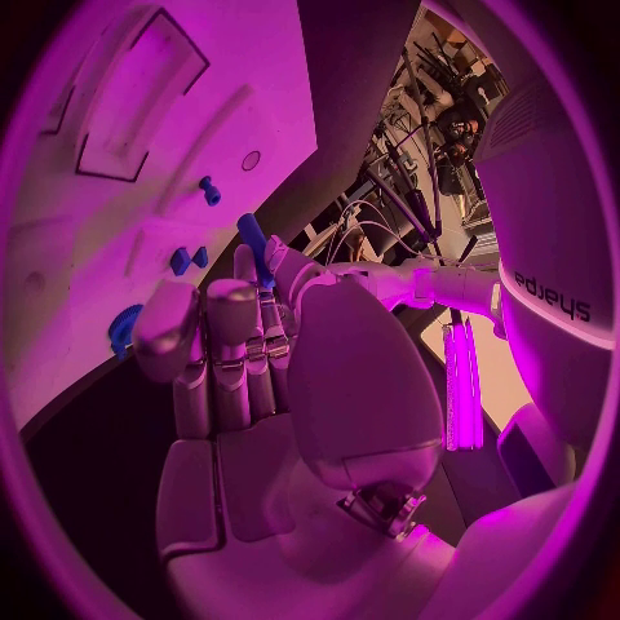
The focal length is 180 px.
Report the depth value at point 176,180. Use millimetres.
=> Close to 96 mm.
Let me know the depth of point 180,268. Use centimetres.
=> The camera is 16 cm from point 180,268.
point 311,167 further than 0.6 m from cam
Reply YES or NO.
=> NO
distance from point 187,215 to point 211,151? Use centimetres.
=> Best guess: 6 cm.
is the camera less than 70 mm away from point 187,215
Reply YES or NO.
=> NO
